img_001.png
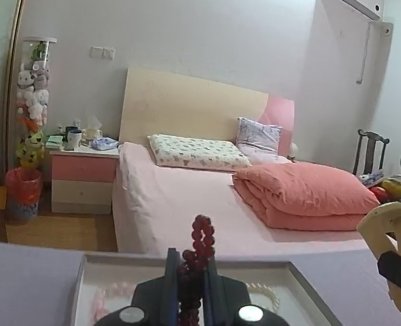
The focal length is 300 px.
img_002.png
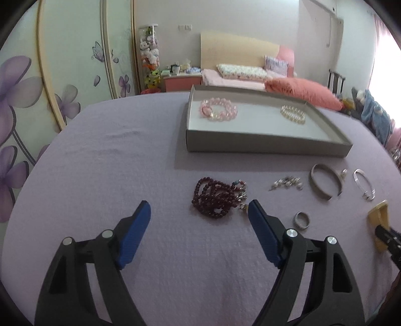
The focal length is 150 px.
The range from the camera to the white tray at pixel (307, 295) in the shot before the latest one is 0.40 m.
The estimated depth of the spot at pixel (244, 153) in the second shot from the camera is 0.21 m.
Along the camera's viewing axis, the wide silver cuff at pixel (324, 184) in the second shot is 0.17 m out.
